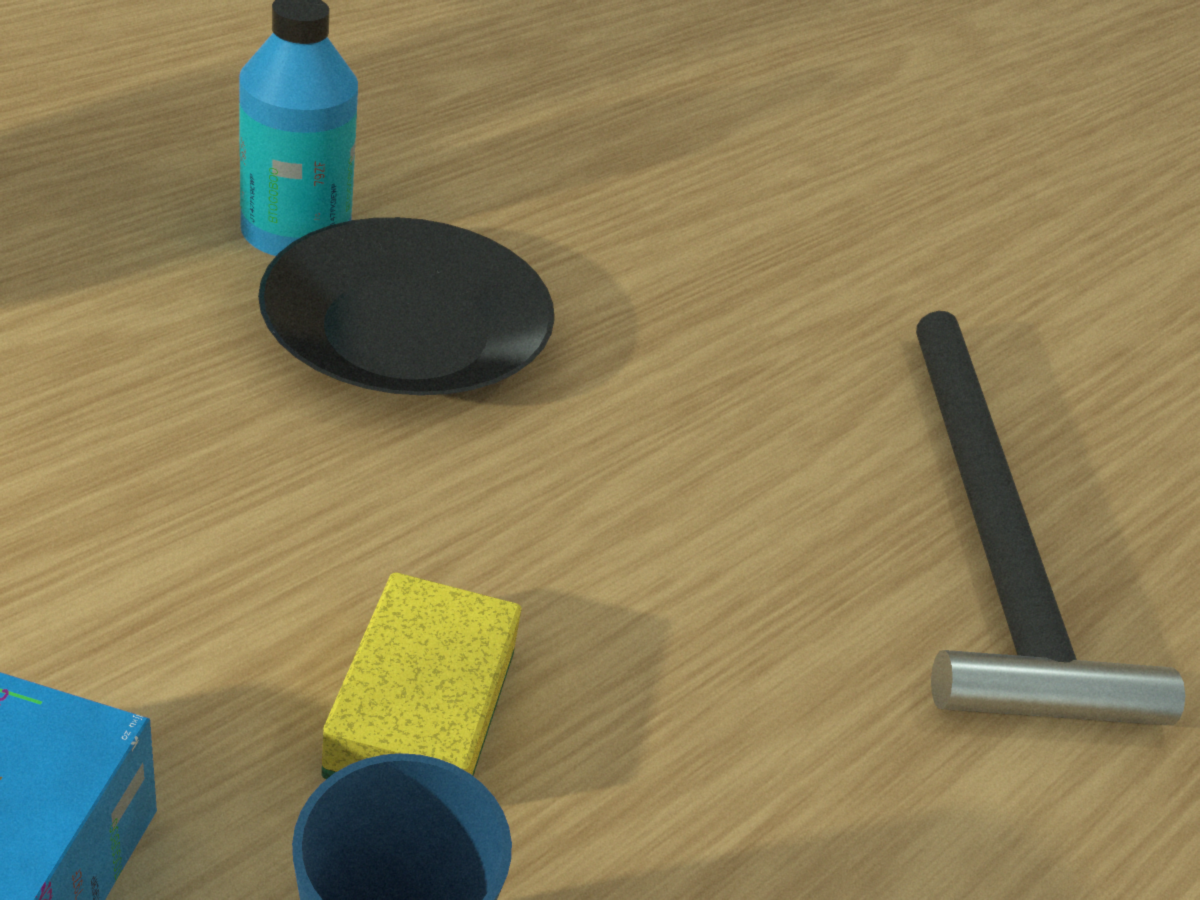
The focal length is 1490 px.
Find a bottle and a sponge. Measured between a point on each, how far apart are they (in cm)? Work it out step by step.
Bottle: pixel (296, 130), depth ≈ 80.2 cm
Sponge: pixel (423, 676), depth ≈ 60.6 cm
Difference across the image ≈ 27.9 cm
Depth difference = 80.2 − 60.6 = 19.6 cm
Straight-line distance = √(difference across the image² + depth difference²) = √(27.9² + 19.6²) = 34.1 cm
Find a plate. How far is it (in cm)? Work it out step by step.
Position in the image: (406, 306)
Edges: (259, 292), (554, 319)
Size in pixels = √((554 − 259)² + (319 − 292)²) = 296 px
Actual size ≈ 15.8 cm
Depth = focal length × actual size ÷ size in pixels = 1490 × 15.8 ÷ 296 = 79.5 cm
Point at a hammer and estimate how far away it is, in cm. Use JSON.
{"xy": [1021, 581], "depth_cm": 71.6}
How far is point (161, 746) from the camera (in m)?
0.601
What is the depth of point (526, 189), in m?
0.950
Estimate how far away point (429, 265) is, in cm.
85.8
